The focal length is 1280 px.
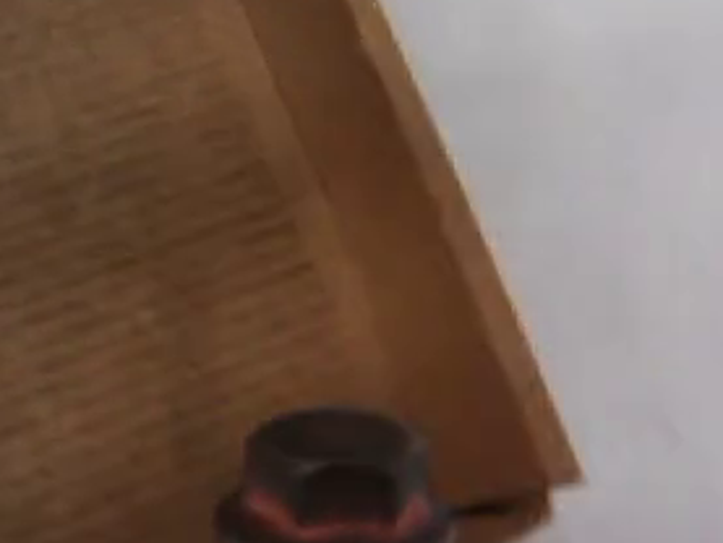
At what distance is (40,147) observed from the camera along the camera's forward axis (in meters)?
0.243

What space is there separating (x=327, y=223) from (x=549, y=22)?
0.234 ft

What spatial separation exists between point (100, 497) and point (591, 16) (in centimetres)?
14.5

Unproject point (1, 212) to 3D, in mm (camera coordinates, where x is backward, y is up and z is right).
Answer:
(-238, 11, -67)

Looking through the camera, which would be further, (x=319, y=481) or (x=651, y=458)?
(x=651, y=458)

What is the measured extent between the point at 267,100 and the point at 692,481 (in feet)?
0.372

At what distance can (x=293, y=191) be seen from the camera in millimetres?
250

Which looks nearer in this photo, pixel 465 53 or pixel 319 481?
pixel 319 481

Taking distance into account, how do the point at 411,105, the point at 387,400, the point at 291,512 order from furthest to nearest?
the point at 387,400, the point at 411,105, the point at 291,512

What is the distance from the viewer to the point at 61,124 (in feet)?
0.804

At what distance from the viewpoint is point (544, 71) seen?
0.903ft

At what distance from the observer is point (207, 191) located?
0.815ft

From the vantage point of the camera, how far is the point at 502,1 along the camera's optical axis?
278 millimetres

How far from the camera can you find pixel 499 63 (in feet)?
0.897

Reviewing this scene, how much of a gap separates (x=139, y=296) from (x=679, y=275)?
112mm

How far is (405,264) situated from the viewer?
22.6cm

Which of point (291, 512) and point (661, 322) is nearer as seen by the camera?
point (291, 512)

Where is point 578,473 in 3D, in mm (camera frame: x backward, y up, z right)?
(-207, -32, 35)

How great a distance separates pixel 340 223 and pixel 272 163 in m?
0.019

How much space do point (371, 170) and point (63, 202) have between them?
0.060 meters

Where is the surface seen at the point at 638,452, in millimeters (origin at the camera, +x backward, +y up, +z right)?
(-258, -36, 55)

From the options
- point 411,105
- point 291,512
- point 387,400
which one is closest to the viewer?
point 291,512

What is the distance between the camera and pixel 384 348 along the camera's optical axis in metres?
0.242
